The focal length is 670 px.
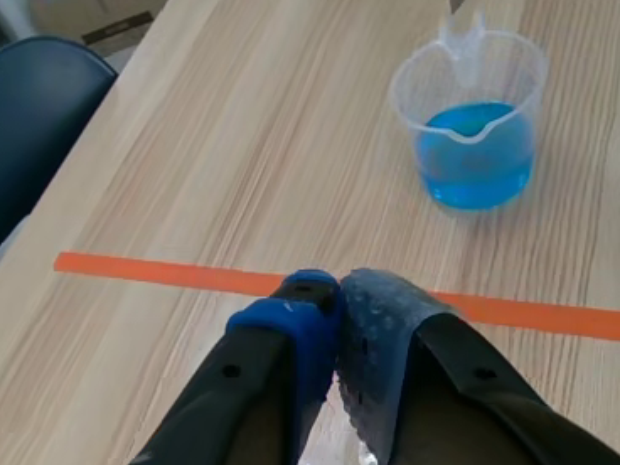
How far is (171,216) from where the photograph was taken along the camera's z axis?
0.555 m

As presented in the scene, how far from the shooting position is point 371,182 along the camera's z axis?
51.4 cm

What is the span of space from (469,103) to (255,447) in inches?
17.17

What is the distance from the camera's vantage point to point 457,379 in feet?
0.287

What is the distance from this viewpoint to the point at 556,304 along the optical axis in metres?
0.406

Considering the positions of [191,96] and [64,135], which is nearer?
[191,96]

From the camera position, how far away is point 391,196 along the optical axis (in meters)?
0.499

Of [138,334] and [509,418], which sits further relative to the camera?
[138,334]

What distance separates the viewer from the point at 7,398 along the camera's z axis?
18.79 inches

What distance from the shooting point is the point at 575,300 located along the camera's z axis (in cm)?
40.3

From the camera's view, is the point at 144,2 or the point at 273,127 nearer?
the point at 273,127

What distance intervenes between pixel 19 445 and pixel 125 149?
30.0 cm

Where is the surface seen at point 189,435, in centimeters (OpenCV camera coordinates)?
(-1.4, 2.4, 7.5)

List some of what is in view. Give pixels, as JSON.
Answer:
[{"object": "blue cup", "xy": [472, 120]}]

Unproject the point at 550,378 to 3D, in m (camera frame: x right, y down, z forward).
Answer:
(0.136, 0.083, 0.376)

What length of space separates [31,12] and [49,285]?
2.097m

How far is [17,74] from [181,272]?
1.078 ft

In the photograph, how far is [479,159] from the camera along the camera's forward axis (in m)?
0.411
